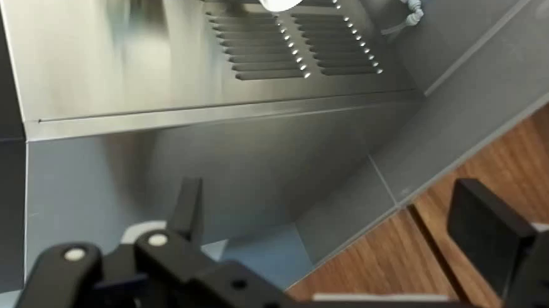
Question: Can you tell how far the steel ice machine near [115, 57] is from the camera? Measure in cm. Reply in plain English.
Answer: The depth is 41.2 cm.

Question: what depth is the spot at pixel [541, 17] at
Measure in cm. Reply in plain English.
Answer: Depth: 53.3 cm.

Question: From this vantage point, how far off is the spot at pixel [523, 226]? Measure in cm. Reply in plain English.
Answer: Estimated at 13.2 cm.

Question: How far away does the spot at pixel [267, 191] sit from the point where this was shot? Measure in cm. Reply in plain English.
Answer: Maybe 65.5 cm.

